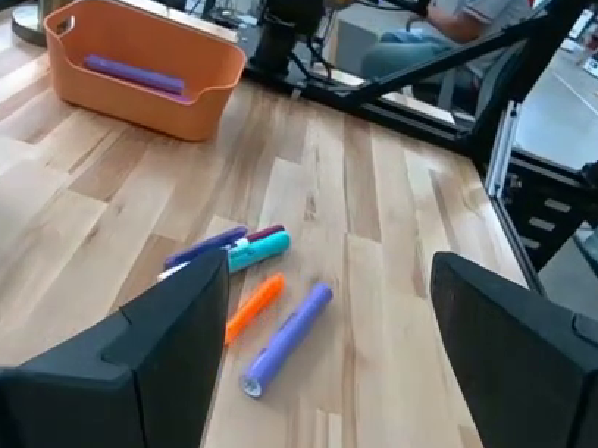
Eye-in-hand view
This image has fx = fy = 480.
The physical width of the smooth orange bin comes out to 18.8 cm.
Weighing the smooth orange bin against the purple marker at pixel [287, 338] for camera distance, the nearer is the purple marker.
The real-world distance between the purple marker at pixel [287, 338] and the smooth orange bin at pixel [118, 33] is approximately 44.6 cm.
